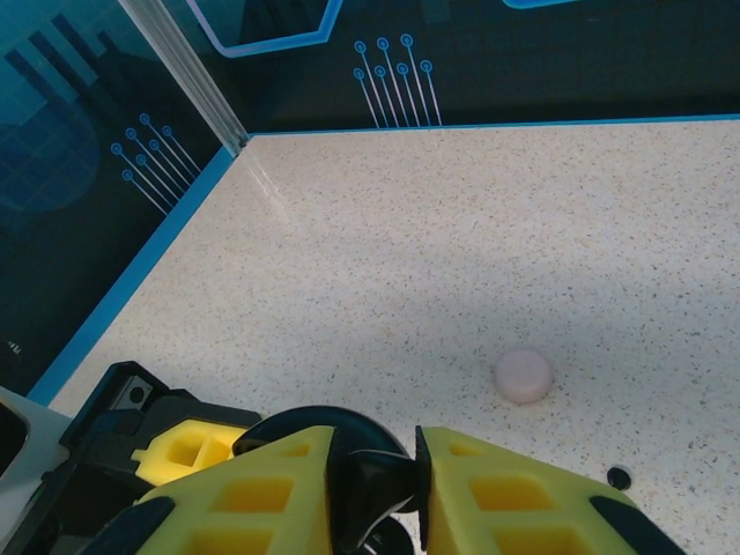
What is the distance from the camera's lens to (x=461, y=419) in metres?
0.41

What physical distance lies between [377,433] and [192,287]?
23.77 inches

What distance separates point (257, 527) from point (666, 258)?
479mm

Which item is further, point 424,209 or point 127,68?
point 127,68

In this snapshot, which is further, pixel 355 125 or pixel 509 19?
pixel 355 125

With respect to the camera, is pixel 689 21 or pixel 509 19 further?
pixel 509 19

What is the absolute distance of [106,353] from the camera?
24.77 inches

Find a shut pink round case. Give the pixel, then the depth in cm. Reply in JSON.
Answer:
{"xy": [523, 376], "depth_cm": 39.5}

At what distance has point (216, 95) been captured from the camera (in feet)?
2.73

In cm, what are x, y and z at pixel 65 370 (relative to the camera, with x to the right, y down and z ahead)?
(-43.9, 12.7, 64.2)

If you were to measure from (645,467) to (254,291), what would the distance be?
463mm

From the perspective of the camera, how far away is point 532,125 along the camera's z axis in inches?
24.03

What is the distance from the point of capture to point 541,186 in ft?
1.76

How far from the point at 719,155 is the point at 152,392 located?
0.57m

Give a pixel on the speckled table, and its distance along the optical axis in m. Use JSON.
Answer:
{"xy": [486, 231], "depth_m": 0.524}

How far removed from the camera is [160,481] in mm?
129

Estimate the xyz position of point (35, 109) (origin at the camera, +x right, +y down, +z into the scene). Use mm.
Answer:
(-465, -239, 618)

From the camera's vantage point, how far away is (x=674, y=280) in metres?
0.41

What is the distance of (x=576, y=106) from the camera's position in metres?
0.59
